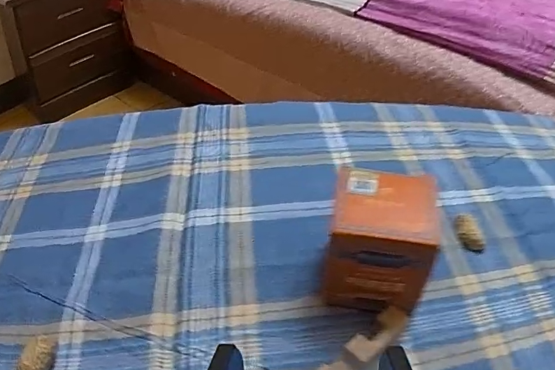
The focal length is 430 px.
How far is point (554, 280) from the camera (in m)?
0.22
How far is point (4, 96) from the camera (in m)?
1.35
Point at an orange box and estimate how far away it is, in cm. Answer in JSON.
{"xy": [381, 252], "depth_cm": 17.2}
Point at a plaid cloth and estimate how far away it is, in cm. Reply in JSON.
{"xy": [148, 240], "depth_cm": 21.9}
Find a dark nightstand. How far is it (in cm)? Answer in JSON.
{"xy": [67, 40], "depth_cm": 119.5}
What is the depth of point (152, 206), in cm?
23.7
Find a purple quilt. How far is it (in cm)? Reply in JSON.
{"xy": [514, 19], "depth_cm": 73.0}
